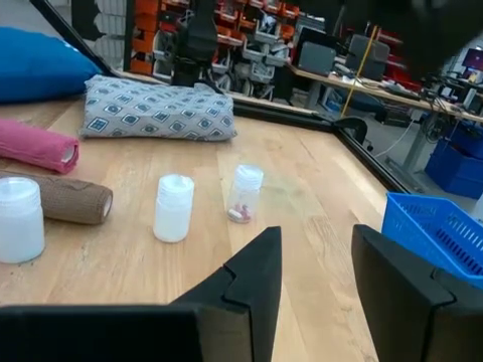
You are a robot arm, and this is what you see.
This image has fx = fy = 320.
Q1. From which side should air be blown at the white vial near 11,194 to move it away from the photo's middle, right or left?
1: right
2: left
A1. 1

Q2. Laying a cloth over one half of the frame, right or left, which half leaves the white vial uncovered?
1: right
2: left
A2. 1

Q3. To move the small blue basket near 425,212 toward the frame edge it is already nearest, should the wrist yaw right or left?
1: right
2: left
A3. 2

